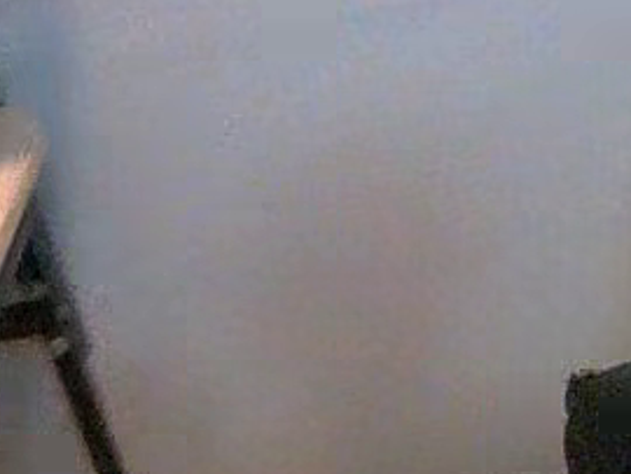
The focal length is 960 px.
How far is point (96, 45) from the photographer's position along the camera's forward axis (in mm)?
607

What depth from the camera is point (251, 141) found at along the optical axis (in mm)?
655

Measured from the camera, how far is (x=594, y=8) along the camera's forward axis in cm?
62.6

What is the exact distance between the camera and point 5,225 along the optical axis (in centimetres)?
44.3

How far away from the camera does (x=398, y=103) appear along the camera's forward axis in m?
0.650

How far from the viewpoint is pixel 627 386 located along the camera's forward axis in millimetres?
93

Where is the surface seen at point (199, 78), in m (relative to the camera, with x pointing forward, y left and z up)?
(0.628, 0.076, 0.102)

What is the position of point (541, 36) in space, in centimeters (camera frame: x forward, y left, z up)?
(63.3, -13.8, 12.3)

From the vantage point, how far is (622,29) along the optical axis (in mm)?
634

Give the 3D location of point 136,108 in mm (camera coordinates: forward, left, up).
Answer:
(633, 118, 84)

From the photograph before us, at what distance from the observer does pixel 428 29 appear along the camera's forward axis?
0.626 meters

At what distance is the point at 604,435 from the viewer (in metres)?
0.095
